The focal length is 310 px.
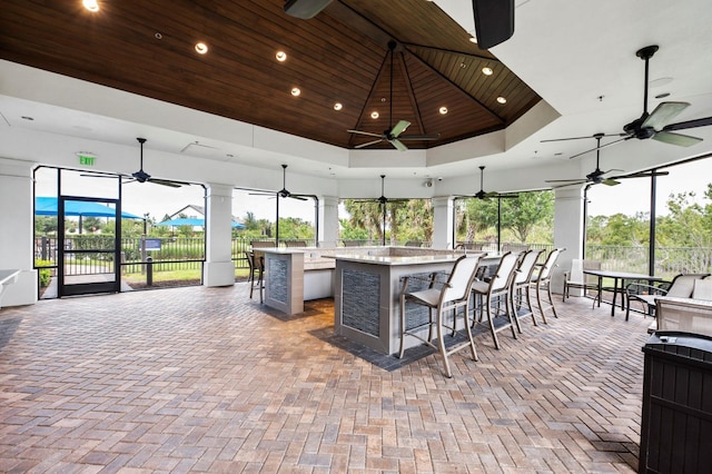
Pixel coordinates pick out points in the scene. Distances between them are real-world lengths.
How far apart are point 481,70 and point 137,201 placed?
7587 millimetres

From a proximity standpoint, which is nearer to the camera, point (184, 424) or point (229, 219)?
point (184, 424)

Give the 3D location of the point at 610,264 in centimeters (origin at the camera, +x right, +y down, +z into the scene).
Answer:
(595, 64, 717)

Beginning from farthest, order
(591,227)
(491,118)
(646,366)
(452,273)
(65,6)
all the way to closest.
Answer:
1. (591,227)
2. (491,118)
3. (65,6)
4. (452,273)
5. (646,366)

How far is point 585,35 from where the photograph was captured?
108 inches

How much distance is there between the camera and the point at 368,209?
47.7ft

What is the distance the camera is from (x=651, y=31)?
265cm

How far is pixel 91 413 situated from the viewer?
222cm

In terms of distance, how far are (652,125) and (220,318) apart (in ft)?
19.5

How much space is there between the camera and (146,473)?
65.5 inches

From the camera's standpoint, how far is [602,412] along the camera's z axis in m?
2.30

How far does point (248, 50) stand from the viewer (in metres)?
4.86

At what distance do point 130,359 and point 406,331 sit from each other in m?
2.90

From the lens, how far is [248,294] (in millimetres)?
6594

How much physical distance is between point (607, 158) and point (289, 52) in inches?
265

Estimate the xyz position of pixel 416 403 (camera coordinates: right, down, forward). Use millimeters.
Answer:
(475, 1302, 2398)

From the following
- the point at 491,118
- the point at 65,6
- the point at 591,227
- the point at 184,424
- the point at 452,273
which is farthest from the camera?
the point at 591,227

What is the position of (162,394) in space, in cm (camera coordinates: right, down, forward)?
(-157, 128, 248)

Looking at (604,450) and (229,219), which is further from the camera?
(229,219)

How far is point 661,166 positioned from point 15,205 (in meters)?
11.7

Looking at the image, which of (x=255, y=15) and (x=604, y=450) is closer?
(x=604, y=450)

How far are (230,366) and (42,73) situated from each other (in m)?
4.83

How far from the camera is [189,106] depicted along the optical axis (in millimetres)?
5527
